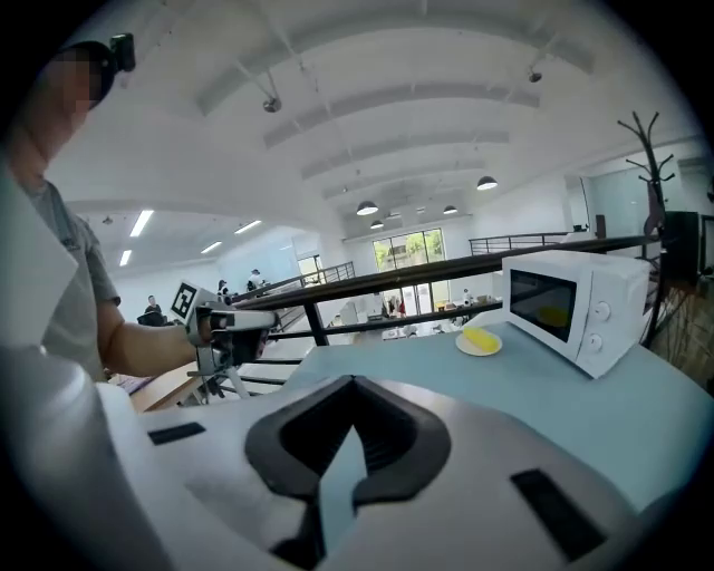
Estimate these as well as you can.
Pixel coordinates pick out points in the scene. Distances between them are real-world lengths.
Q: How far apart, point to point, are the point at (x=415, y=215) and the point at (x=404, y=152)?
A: approx. 280.7 centimetres
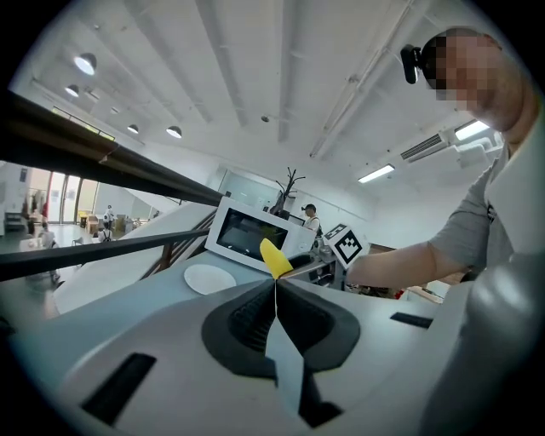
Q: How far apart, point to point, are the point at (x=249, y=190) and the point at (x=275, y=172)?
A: approx. 124.6 centimetres
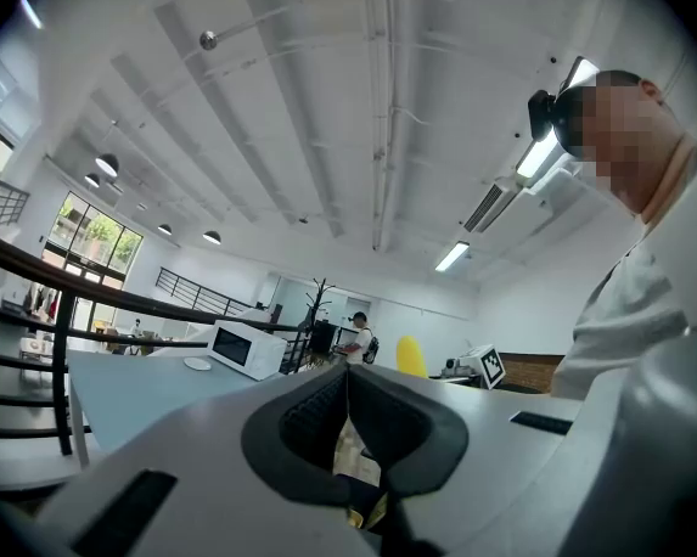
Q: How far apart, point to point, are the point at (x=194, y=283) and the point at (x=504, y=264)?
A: approx. 874.4 centimetres
